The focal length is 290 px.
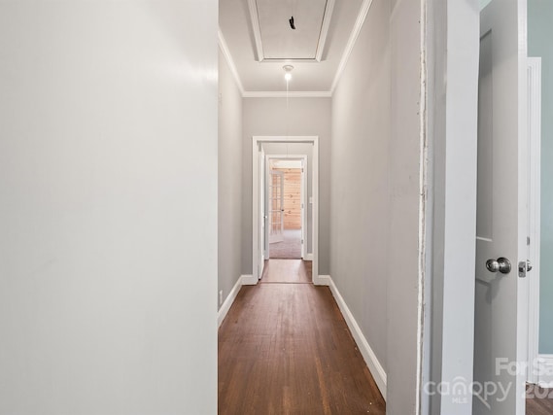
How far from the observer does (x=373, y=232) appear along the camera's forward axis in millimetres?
2056

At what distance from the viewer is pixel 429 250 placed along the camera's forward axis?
1.14 meters

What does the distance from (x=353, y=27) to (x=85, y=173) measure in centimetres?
276

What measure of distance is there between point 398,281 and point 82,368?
1.25m

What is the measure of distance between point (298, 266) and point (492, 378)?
4294 millimetres

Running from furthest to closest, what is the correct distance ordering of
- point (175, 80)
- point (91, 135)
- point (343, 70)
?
point (343, 70), point (175, 80), point (91, 135)

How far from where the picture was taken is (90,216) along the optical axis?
1.71 ft

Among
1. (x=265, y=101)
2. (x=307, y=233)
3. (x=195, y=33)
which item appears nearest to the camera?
(x=195, y=33)

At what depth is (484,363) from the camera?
44.5 inches

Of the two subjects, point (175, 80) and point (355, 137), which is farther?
point (355, 137)

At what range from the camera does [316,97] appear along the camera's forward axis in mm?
4067

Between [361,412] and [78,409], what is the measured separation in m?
1.63

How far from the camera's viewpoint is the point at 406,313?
49.3 inches

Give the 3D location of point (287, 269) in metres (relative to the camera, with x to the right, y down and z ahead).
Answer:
(0.20, 1.11, 5.11)

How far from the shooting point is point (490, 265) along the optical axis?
106 cm

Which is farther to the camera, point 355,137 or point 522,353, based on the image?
point 355,137

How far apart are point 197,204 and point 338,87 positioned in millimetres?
3091

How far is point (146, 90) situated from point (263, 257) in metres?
4.93

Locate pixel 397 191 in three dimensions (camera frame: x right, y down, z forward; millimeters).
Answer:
(594, -77, 1394)

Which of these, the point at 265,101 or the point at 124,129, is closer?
the point at 124,129

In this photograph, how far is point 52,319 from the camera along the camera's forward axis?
0.45m

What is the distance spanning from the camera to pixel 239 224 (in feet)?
12.9

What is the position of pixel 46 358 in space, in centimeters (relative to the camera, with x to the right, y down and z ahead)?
(-34, 22, 44)
